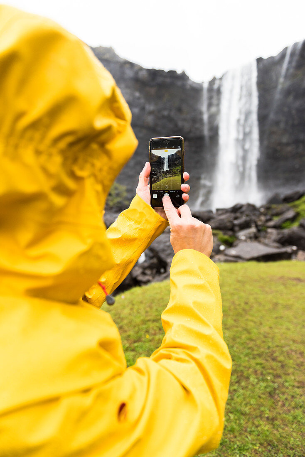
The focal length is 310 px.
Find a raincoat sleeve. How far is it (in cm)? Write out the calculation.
Pixel: (128, 244)
Endpoints: (94, 305), (149, 205)
Size in pixels = √((149 − 94)² + (305 − 205)²) = 114 px
Physical size ≈ 21.2 cm
Distance = focal length × physical size / size in pixels = 310 × 21.2 / 114 = 57.6 cm
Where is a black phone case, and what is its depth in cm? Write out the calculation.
Pixel: (181, 172)
Endpoints: (162, 207), (168, 137)
Size in pixels = √((168 − 162)² + (207 − 137)²) = 70 px
Physical size ≈ 14.5 cm
Distance = focal length × physical size / size in pixels = 310 × 14.5 / 70 = 64.2 cm
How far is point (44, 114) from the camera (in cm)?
35.8
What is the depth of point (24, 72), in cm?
35.6
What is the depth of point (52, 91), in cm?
35.8
